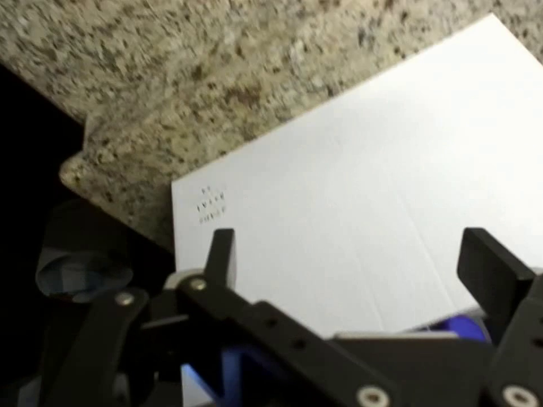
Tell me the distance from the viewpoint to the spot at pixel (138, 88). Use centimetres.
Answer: 51.2 centimeters
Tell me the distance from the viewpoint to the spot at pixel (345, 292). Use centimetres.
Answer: 33.5 centimeters
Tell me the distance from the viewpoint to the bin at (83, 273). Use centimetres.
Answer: 186.9 centimeters
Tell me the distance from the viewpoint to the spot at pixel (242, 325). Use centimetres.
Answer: 9.0 centimeters
